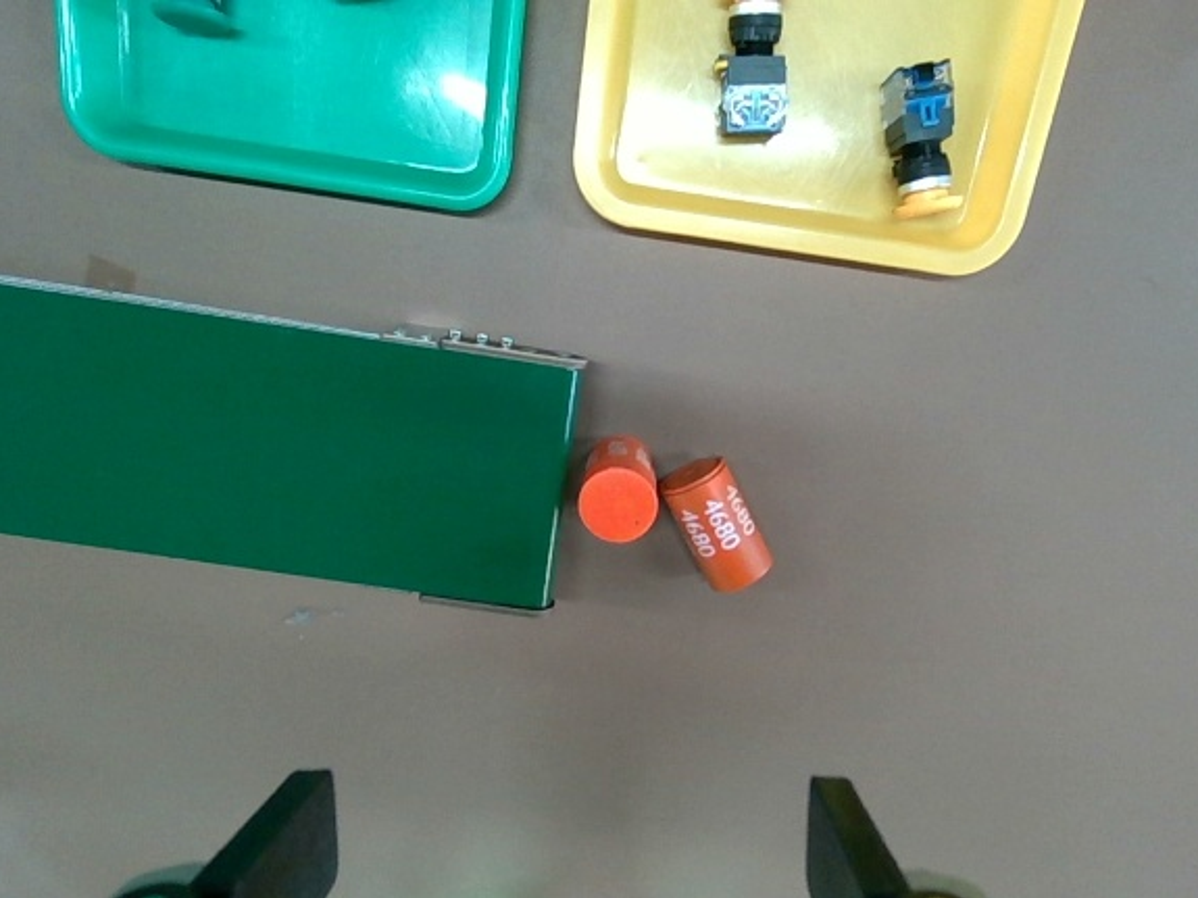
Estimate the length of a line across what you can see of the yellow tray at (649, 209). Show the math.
Real size ~ 26.8 cm
Edge pixels: (576, 138), (1046, 138)
Apparent size = 1046 - 576 = 470 px
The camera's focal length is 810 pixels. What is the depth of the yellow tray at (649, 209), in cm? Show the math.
Distance from the camera = focal length * real size / apparent size = 810 * 26.8 / 470 = 46.2 cm
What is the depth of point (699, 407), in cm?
53.0
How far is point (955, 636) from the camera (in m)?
0.579
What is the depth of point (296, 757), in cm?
61.4
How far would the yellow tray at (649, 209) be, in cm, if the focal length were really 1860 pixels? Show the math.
Distance from the camera = focal length * real size / apparent size = 1860 * 26.8 / 470 = 106.1 cm
